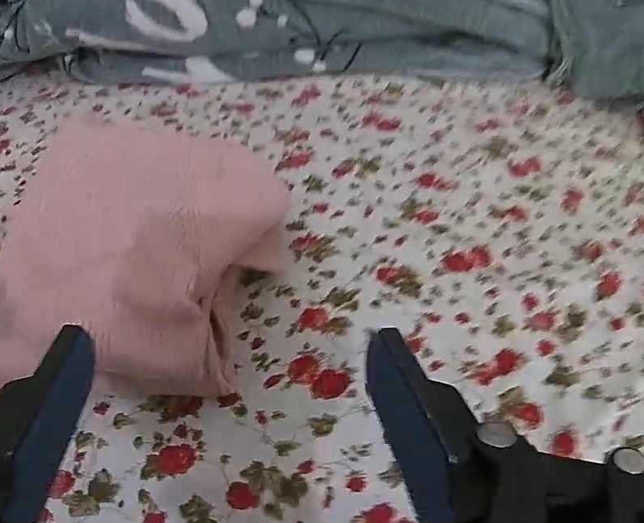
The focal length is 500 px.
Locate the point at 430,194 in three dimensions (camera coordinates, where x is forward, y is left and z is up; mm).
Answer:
(413, -92, 54)

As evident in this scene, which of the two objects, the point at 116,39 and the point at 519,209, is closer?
the point at 519,209

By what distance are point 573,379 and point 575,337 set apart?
0.111 feet

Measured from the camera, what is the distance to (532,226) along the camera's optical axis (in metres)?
0.391

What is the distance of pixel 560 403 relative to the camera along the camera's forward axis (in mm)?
278

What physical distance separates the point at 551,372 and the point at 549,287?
2.78 inches

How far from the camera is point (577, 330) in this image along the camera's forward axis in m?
0.315

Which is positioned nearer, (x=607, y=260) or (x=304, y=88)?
(x=607, y=260)

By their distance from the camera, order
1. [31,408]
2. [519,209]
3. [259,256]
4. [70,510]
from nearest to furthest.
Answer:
[31,408] < [70,510] < [259,256] < [519,209]

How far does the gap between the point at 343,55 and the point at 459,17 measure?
0.459 feet

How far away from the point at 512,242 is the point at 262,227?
197 mm

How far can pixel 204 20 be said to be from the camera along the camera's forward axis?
1.610 feet

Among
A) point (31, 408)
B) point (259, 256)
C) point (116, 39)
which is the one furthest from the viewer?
point (116, 39)

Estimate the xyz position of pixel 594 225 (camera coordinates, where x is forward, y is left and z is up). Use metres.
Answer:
(0.391, -0.242, 0.024)

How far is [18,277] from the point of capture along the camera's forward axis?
10.97 inches

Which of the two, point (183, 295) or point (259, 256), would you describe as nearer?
point (183, 295)

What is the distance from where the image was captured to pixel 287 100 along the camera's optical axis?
51.1 cm

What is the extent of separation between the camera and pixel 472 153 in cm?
45.4

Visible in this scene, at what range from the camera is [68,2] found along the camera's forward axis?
45.8 centimetres

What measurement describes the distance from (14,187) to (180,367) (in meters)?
0.304

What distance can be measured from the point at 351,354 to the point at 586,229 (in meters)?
0.239

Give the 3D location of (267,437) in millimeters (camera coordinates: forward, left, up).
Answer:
(274, 28, -102)

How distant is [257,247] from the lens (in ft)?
1.130
